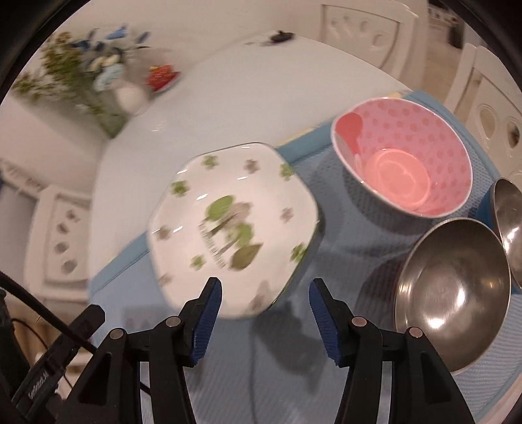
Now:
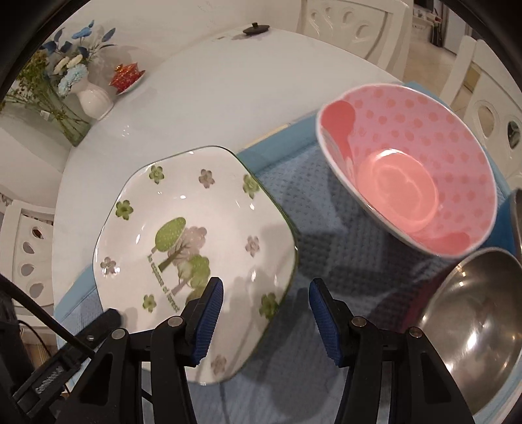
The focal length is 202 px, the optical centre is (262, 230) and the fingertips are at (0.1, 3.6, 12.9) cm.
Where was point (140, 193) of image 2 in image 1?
[194, 177]
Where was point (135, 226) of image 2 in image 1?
[189, 202]
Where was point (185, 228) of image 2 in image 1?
[233, 203]
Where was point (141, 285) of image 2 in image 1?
[192, 248]
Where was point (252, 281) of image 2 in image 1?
[285, 239]
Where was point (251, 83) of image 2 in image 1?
[280, 91]
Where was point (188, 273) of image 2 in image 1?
[236, 235]
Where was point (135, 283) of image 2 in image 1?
[187, 246]
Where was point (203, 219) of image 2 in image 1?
[249, 196]
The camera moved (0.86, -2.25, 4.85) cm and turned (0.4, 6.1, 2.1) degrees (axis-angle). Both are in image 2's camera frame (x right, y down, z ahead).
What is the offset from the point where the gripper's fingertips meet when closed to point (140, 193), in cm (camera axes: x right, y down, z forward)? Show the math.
In image 1: (194, 177)
Lens distortion: too large to triangulate
Depth ≈ 15.0 cm
Right of the camera ≈ -10.5 cm
Down from the camera ≈ -3.2 cm
From the fingertips = (right, down, depth) − fingertips = (-10.5, -3.2, 15.0) − (0.1, 3.6, 12.9) = (-10.6, -6.8, 2.1) cm
Between the fingers? no
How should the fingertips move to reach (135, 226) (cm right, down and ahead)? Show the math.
In image 1: (189, 202)
Lens distortion: too large to triangulate
Depth ≈ 15.4 cm
Right of the camera ≈ -11.2 cm
Down from the camera ≈ -0.4 cm
From the fingertips = (right, down, depth) − fingertips = (-11.2, -0.4, 15.4) − (0.1, 3.6, 12.9) = (-11.3, -4.0, 2.5) cm
Between the fingers? no
